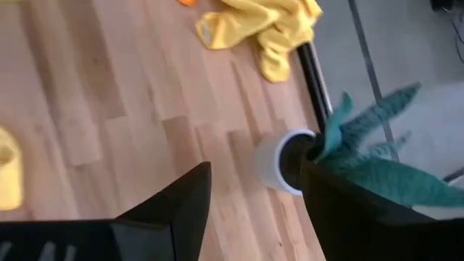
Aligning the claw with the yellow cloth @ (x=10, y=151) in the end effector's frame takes 26.6 centimeters to the left and 5.8 centimeters down.
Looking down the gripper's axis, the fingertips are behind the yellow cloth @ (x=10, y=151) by 14.1 centimeters.
